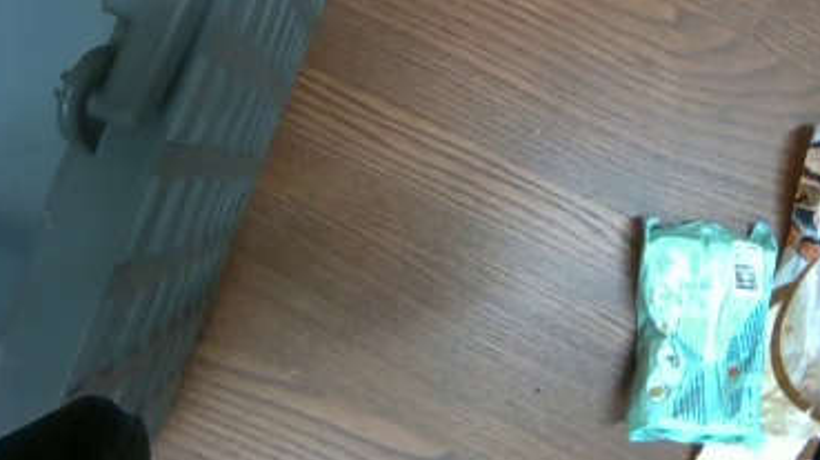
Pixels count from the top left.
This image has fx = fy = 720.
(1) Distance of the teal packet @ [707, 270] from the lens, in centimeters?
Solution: 38.9 cm.
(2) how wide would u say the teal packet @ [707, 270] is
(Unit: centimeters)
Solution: 7.1 cm.
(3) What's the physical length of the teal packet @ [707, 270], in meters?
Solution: 0.115 m.
